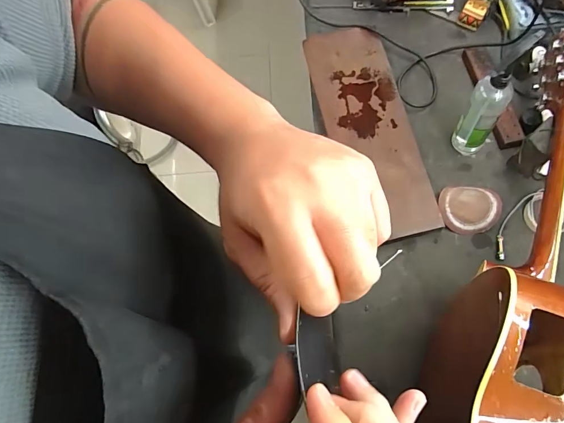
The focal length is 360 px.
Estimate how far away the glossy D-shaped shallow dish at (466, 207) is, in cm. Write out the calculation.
Opposite edges: (438, 207), (502, 207)
Physical span ~ 12.6 cm
Span in the image = 502 - 438 = 64 px
Distance from the camera = focal length * physical span / span in the image = 360 * 12.6 / 64 = 70.9 cm
